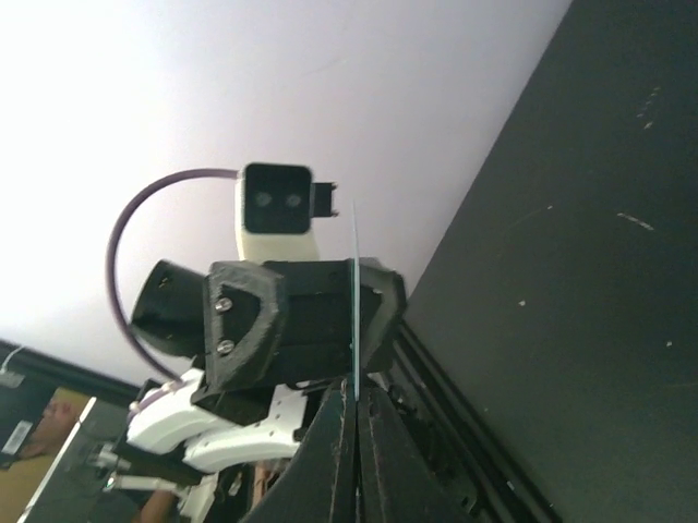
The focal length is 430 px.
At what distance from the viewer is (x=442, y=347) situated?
54.5 cm

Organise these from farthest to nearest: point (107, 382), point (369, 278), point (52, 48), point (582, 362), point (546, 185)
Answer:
point (107, 382) > point (52, 48) > point (546, 185) > point (582, 362) > point (369, 278)

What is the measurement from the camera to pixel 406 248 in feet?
2.435

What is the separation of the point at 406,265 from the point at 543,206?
304mm

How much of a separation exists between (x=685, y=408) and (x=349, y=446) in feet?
0.961

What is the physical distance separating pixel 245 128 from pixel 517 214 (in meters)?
0.411

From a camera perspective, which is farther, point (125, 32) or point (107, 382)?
point (107, 382)

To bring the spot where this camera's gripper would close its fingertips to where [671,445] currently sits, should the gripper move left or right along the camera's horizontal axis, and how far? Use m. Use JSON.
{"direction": "right", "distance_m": 0.200}

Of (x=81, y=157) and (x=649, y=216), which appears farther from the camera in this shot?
(x=81, y=157)

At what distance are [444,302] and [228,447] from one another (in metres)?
0.326

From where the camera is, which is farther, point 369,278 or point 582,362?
point 582,362

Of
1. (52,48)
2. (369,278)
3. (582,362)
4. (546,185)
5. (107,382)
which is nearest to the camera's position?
(369,278)

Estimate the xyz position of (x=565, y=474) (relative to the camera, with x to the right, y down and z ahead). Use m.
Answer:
(0.166, 0.159, 0.316)

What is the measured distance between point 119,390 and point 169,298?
489mm

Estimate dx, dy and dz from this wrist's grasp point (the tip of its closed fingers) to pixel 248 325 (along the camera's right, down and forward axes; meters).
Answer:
(-0.051, -0.002, 0.120)

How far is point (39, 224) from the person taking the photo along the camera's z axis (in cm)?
61.9

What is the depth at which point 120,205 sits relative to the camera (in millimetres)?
636

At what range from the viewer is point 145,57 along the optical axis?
59.7 cm

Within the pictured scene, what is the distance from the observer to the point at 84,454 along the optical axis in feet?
2.692

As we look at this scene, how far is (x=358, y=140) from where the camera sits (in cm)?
68.4

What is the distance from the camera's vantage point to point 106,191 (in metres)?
0.627

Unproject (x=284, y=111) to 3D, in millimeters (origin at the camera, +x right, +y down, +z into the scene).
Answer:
(-93, -233, 654)

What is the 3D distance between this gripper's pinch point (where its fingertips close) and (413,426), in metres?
0.396

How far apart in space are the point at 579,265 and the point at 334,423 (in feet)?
1.264

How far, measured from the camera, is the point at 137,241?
65.0cm

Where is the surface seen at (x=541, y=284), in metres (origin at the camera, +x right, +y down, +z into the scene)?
(0.197, 0.022, 0.425)

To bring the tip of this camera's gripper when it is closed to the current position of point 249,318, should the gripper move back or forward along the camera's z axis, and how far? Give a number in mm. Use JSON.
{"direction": "forward", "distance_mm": 121}
